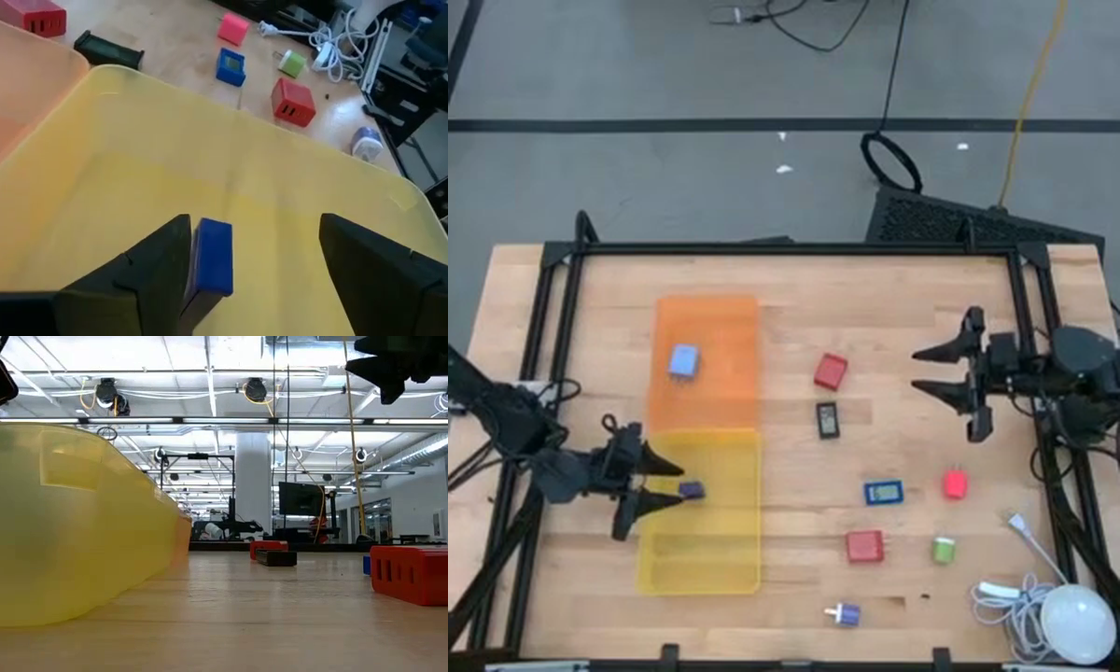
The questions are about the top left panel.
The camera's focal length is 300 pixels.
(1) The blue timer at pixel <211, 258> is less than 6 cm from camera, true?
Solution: No
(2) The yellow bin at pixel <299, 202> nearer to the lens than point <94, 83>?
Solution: No
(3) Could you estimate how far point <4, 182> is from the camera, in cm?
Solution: It's 12.6 cm away.
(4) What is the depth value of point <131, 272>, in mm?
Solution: Maybe 65 mm.
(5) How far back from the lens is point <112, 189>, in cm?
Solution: 20.9 cm, roughly.
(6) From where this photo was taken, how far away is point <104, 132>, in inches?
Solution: The depth is 8.5 in.
